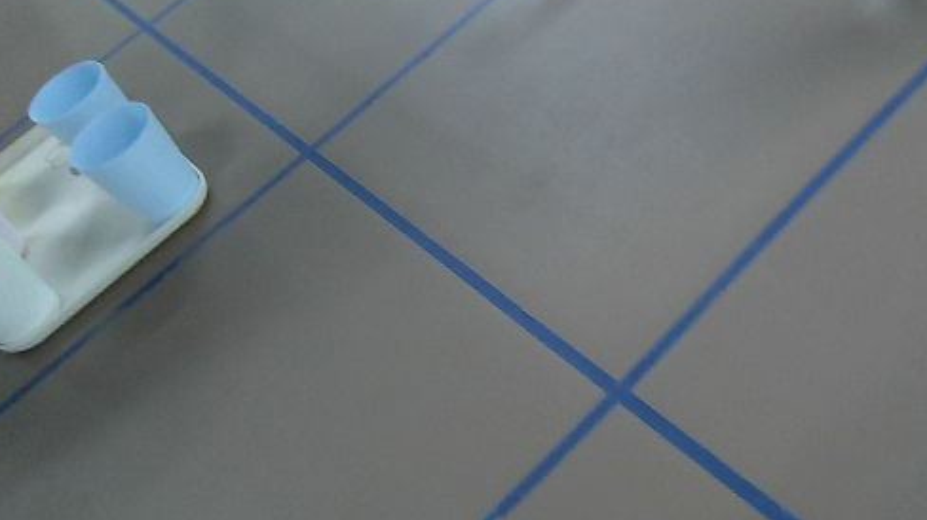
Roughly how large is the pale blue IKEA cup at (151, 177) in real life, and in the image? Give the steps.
True size ~ 10.3 cm
Endpoints: (94, 120), (184, 210)
Size in the image = sqrt((184 - 94)**2 + (210 - 120)**2) = 127 px
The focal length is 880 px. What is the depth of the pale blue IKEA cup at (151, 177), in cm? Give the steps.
Distance from the camera = focal length * true size / size in the image = 880 * 10.3 / 127 = 71.4 cm
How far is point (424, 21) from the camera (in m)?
0.822
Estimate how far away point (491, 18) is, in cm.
79.1
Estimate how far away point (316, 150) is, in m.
0.760
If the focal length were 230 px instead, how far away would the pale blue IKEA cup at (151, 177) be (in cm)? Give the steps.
Distance from the camera = focal length * true size / size in the image = 230 * 10.3 / 127 = 18.7 cm
